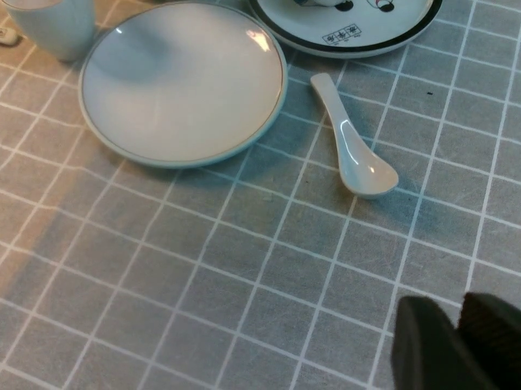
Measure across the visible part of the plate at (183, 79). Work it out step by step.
Real size ≈ 18.0 cm
Edges: (80, 85), (286, 85)
Apparent size = 286 - 80 = 206 px
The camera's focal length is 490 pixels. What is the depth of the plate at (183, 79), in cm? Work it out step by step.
Distance from the camera = focal length × real size / apparent size = 490 × 18.0 / 206 = 42.8 cm
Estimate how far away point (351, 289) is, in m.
0.365
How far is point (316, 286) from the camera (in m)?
0.367
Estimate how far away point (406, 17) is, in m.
0.476
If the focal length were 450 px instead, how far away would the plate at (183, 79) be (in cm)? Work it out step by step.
Distance from the camera = focal length × real size / apparent size = 450 × 18.0 / 206 = 39.3 cm
